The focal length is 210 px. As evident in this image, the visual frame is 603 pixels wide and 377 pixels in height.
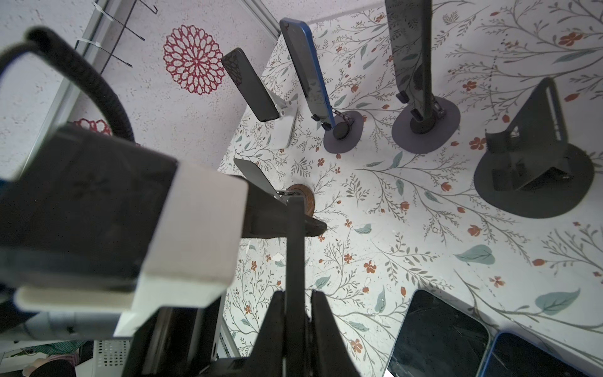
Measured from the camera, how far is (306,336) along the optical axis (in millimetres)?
74

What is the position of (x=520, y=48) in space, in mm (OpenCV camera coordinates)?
(277, -158, 262)

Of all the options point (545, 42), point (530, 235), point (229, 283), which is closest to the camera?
point (229, 283)

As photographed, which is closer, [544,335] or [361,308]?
[544,335]

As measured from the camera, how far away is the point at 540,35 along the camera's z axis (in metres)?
0.25

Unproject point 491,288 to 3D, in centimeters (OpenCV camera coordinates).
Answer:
(20.0, 10.1, 21.8)

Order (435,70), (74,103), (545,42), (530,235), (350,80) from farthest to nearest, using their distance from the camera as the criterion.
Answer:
(74,103) → (350,80) → (435,70) → (545,42) → (530,235)

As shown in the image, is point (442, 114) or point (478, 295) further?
point (442, 114)

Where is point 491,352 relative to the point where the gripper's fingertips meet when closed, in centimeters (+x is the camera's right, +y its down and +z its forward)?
(18.2, 9.8, 10.5)

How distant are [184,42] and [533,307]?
0.84 metres

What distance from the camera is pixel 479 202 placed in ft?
0.80

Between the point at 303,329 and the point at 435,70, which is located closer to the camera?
the point at 303,329

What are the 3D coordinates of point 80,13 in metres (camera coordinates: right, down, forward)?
(-0.481, -0.350, 0.462)

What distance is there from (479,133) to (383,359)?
0.942 ft

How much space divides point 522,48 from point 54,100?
85.7 centimetres

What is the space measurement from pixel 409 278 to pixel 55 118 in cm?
77.1

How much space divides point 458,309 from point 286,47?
2.280 ft

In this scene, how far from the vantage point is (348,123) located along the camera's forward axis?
0.40 meters

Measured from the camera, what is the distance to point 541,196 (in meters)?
0.21

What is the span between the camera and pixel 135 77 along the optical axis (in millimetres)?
558

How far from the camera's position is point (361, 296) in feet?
0.97

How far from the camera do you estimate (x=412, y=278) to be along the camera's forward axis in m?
0.26

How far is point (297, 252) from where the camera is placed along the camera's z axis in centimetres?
8.0

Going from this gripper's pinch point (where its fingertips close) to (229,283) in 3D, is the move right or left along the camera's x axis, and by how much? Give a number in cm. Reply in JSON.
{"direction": "left", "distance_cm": 2.3}

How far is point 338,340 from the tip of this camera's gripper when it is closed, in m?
0.03

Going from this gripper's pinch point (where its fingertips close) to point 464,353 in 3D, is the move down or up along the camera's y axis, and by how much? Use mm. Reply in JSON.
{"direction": "down", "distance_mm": 108}

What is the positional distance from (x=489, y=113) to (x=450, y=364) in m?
0.27
